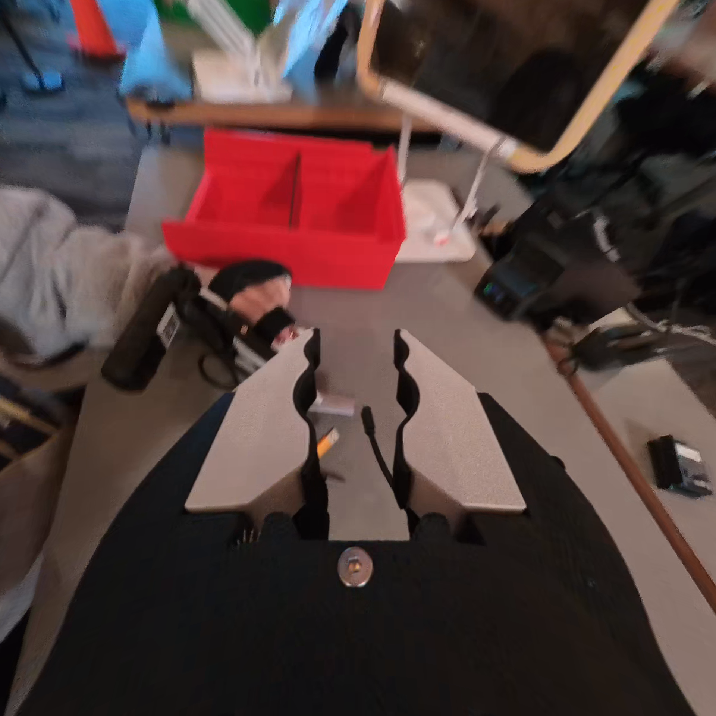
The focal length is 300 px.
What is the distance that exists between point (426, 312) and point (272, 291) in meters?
0.235

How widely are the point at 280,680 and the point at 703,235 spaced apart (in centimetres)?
213.1

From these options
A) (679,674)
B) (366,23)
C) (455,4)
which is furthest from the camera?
(366,23)

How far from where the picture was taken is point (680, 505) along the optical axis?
334 mm

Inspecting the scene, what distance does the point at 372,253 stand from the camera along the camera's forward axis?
387 mm

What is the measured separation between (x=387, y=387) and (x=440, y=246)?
0.954ft

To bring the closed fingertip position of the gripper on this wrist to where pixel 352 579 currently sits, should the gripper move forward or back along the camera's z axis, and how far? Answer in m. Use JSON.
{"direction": "back", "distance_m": 0.101}

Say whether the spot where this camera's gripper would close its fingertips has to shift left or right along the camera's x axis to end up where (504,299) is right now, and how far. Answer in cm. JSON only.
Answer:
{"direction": "right", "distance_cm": 20.9}

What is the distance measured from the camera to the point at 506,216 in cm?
59.5

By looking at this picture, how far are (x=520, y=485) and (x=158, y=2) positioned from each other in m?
1.225

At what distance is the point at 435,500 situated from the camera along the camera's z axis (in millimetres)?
67

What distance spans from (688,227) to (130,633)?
91.18 inches

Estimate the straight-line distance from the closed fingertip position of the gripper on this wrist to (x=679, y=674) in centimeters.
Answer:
41.0

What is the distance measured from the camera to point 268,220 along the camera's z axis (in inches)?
20.13

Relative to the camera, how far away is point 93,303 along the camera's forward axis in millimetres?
338

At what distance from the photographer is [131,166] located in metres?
1.669

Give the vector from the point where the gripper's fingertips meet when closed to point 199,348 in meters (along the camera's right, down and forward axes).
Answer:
(-0.196, 0.001, 0.219)

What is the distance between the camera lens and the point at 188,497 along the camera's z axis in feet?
0.213

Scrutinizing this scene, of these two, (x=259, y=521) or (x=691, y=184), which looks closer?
(x=259, y=521)

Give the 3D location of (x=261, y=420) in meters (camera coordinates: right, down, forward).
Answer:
(-0.027, 0.018, 0.084)

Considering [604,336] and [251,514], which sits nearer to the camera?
[251,514]

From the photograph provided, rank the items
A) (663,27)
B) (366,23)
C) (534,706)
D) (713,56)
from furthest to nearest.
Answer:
(663,27) > (713,56) > (366,23) > (534,706)

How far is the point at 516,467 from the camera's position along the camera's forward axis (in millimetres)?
71

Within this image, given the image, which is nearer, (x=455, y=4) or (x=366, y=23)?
(x=455, y=4)

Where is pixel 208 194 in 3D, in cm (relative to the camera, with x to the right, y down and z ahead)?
(-23.2, -25.3, 46.5)

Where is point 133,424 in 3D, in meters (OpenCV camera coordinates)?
(-0.237, 0.071, 0.318)

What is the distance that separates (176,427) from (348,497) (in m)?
0.196
